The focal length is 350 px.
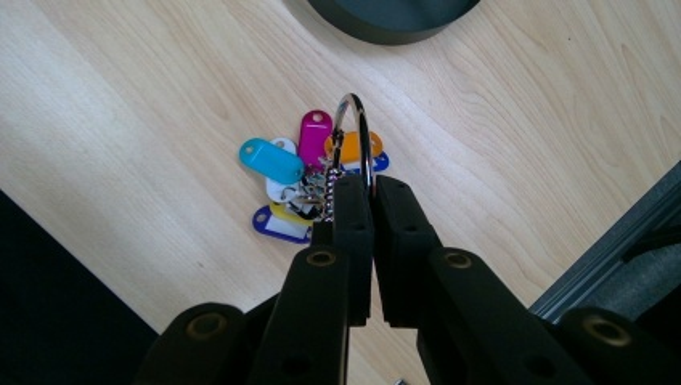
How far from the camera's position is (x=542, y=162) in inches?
11.42

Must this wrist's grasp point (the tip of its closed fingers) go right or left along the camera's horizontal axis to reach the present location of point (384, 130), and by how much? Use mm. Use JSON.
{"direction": "right", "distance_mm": 24}

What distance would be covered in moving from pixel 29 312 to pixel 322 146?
22.4cm

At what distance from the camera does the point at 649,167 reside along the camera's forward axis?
313mm

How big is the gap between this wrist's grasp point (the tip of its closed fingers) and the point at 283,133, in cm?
15.0

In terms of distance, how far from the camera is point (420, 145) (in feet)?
0.876

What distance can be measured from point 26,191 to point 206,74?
135 millimetres

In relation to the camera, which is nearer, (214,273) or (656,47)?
(214,273)

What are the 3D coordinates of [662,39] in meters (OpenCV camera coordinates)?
(0.279, -0.133, 0.301)

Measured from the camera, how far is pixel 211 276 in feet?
0.806

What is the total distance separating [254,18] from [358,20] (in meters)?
0.072

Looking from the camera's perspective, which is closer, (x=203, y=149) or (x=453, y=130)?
(x=203, y=149)

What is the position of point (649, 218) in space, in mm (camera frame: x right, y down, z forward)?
(1110, 96, 1242)

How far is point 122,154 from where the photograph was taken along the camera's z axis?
0.746ft

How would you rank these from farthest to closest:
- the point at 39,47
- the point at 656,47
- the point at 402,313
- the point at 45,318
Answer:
the point at 656,47 → the point at 45,318 → the point at 39,47 → the point at 402,313

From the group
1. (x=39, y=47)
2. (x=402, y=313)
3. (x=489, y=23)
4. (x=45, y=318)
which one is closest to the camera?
(x=402, y=313)

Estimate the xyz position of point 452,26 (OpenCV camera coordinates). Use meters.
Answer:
(0.085, -0.126, 0.263)

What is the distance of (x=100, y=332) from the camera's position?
24.0 cm

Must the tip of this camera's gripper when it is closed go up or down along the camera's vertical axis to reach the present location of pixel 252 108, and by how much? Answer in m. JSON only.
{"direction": "up", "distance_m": 0.064}

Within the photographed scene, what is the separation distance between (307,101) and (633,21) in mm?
287

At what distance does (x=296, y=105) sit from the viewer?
24.6 cm

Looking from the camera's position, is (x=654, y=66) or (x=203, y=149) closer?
(x=203, y=149)

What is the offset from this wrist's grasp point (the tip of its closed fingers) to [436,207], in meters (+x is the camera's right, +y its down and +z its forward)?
(0.067, 0.006, 0.162)

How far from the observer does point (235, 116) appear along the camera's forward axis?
0.783 feet

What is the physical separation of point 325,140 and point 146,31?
0.134m

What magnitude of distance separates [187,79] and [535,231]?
0.296m

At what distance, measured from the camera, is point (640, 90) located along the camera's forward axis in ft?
0.992
